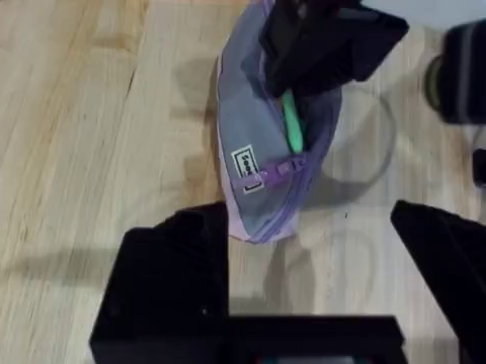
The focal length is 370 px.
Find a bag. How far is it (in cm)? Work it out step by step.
Pixel: (266, 173)
Opposite edges: (217, 122), (337, 120)
Size in the image = sqrt((337 - 217)**2 + (122 - 120)**2) = 120 px
Actual size ~ 10.6 cm
Depth = focal length * actual size / size in the image = 370 * 10.6 / 120 = 32.7 cm
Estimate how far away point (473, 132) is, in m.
0.46
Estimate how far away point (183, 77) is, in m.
0.39
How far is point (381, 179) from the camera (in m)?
0.41
